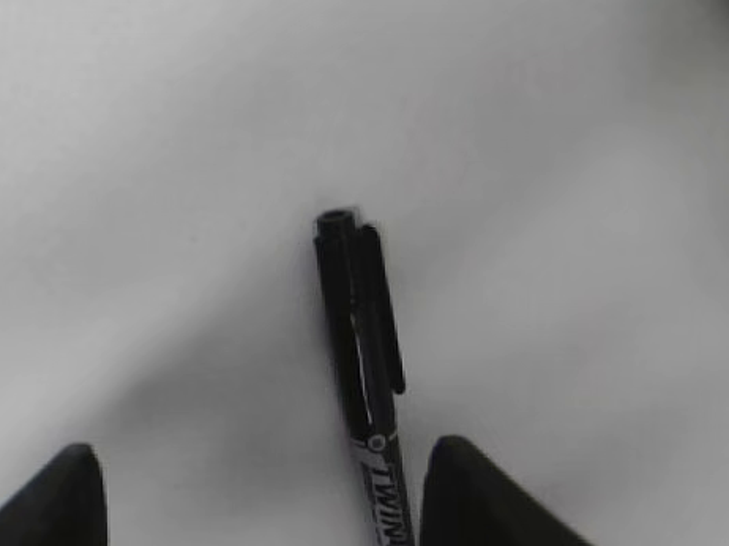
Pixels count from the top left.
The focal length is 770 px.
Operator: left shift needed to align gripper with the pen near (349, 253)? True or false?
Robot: False.
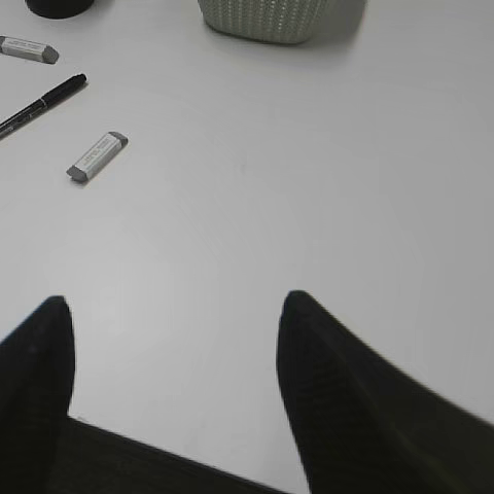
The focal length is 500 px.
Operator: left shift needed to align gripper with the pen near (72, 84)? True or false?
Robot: True.
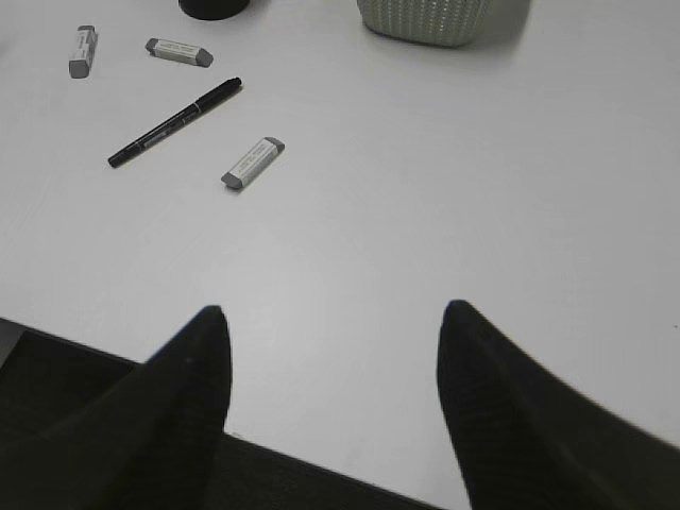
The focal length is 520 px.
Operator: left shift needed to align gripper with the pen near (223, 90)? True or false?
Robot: True.
